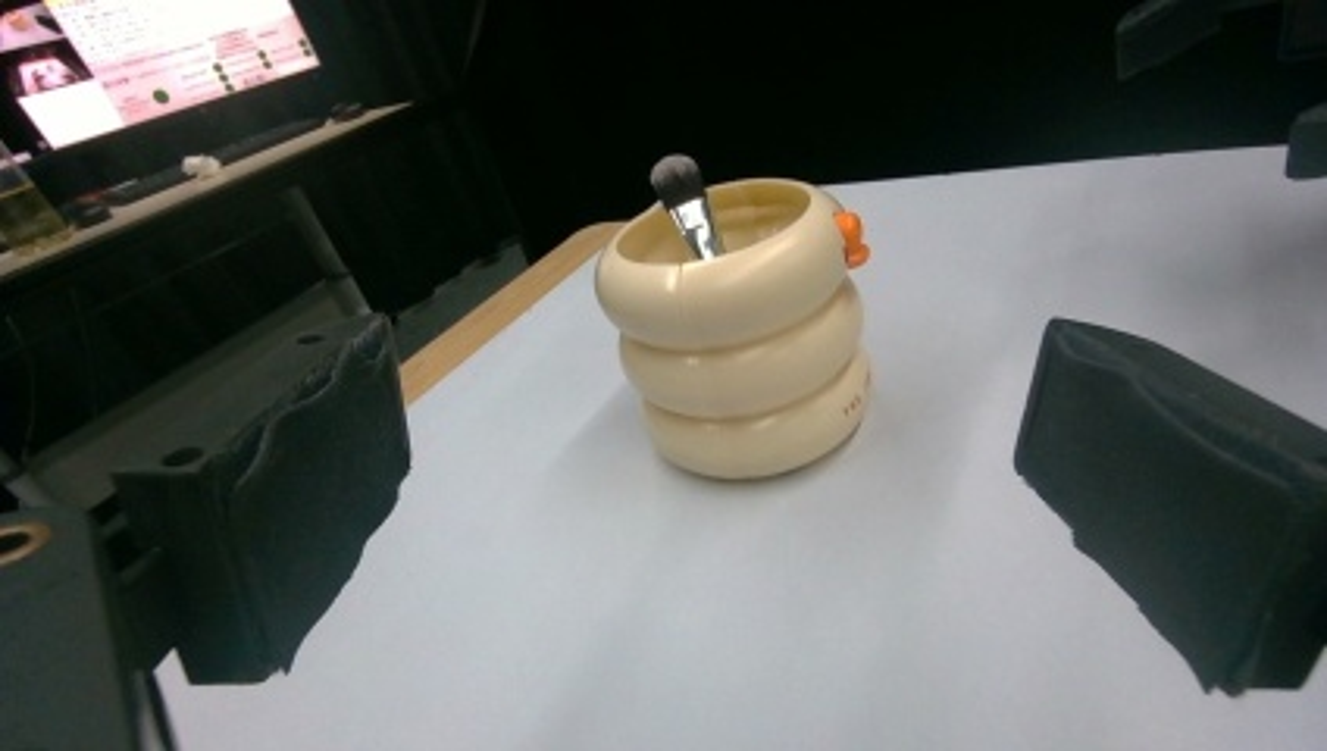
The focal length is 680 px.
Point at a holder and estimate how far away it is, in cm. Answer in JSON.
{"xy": [740, 336], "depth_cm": 24.4}
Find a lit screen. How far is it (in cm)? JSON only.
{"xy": [148, 54], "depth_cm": 137.6}
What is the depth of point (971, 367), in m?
0.311
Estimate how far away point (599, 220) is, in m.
1.319
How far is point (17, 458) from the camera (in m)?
1.270
